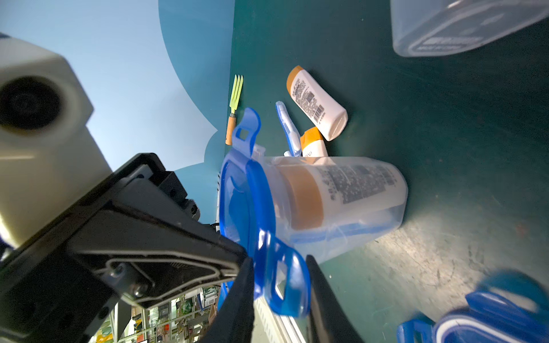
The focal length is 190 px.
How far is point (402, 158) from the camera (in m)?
0.173
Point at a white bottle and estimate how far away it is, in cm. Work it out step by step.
Position in the image: (326, 113)
Endpoints: (304, 112), (326, 92)
Apparent size = sqrt((326 - 304)^2 + (112 - 92)^2) = 30 px
True size ≈ 3.6 cm
Depth = focal length * true size / apparent size = 190 * 3.6 / 30 = 22.8 cm
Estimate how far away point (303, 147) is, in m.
0.263
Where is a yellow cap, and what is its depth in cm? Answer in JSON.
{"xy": [298, 68], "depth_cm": 27.6}
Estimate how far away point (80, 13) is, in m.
0.464
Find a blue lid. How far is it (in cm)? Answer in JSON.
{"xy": [262, 243], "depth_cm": 8.8}
